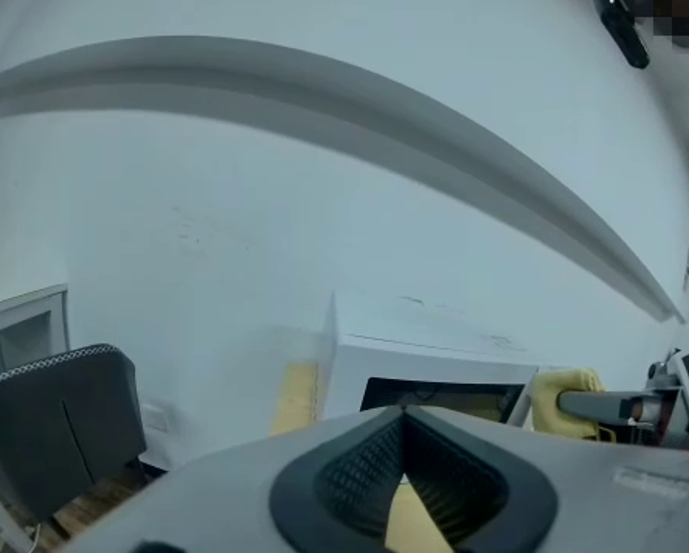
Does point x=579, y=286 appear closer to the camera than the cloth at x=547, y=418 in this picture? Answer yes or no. no
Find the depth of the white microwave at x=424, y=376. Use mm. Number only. 259
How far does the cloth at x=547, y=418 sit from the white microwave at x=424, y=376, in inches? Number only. 6.1
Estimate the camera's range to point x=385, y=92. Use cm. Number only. 51.4
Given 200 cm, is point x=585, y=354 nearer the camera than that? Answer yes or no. yes
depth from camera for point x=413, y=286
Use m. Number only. 0.691
